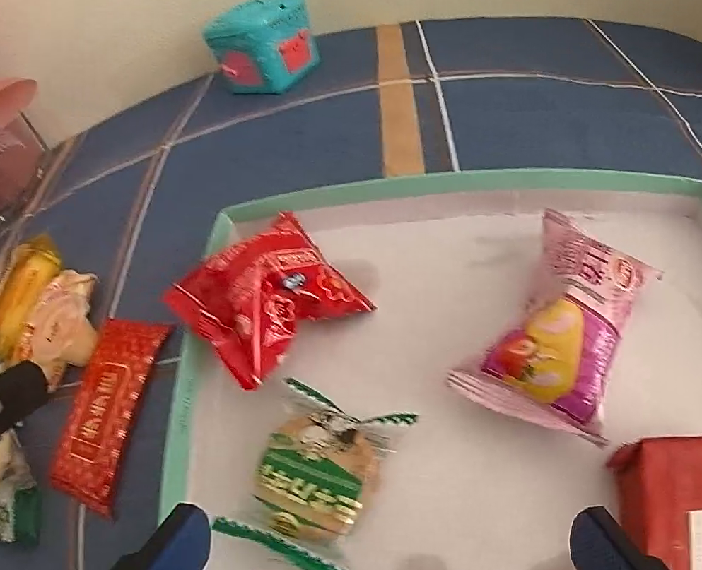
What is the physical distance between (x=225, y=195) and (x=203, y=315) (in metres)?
0.137

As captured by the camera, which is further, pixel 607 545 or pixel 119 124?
pixel 119 124

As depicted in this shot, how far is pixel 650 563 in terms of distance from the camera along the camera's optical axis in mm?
58

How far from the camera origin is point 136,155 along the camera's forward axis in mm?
383

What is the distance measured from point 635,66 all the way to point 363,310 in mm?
370

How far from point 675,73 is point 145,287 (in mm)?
507

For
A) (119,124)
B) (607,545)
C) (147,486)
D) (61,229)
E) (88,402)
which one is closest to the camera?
(607,545)

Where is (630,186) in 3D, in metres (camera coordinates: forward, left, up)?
(0.206, -0.153, 0.064)

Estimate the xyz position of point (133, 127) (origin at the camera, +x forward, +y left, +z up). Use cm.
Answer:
(43.4, 24.7, 19.3)

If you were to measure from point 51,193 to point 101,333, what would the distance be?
289 millimetres

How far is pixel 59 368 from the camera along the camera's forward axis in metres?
0.242

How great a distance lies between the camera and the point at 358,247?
9.47 inches

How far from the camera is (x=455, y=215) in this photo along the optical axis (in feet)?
0.781

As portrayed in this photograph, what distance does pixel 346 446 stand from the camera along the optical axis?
0.158m

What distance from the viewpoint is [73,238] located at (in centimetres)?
33.7

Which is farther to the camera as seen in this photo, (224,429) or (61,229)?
(61,229)

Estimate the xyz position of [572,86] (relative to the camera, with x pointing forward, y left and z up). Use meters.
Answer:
(0.302, -0.174, 0.176)

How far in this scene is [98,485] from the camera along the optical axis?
187mm

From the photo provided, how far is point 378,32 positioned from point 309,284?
1.199 feet

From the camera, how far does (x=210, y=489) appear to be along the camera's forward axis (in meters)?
0.180

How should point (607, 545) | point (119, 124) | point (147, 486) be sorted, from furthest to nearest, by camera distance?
point (119, 124) → point (147, 486) → point (607, 545)

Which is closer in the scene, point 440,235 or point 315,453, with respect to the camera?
point 315,453

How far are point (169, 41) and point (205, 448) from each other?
1.550 feet
